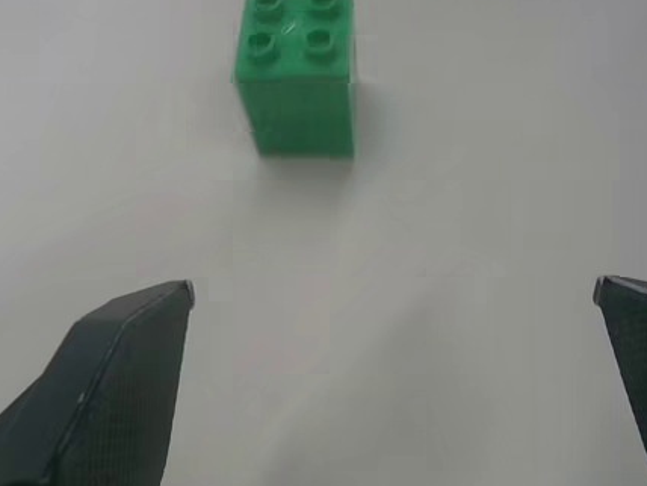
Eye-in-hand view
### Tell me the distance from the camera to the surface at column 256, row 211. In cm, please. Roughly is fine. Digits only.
18

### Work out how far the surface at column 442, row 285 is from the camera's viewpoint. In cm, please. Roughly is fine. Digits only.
16

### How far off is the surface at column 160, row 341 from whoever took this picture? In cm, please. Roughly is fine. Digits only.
9

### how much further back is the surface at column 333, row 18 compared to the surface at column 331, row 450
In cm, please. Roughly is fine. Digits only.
3

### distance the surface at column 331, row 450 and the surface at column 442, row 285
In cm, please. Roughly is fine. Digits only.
5

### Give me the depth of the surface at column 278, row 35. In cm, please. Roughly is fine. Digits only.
17

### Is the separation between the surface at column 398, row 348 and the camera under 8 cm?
no

